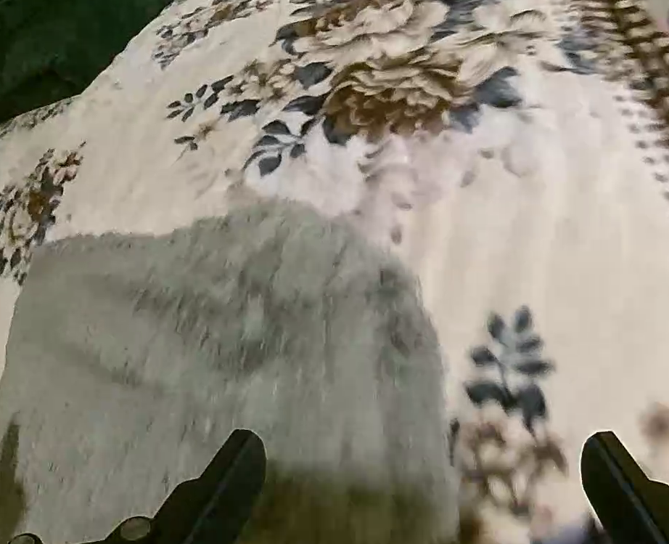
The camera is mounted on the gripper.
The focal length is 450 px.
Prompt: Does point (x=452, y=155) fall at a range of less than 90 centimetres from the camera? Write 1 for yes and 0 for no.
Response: 1

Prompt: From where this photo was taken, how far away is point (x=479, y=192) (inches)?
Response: Somewhere near 13.3 inches.

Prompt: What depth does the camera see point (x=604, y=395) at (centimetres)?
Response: I'd say 24.1 centimetres.

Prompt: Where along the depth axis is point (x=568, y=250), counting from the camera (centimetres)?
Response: Roughly 29.5 centimetres.

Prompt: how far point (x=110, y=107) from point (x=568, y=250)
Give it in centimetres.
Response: Estimated: 63.0 centimetres.

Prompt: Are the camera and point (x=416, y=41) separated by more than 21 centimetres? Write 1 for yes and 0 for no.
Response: 1

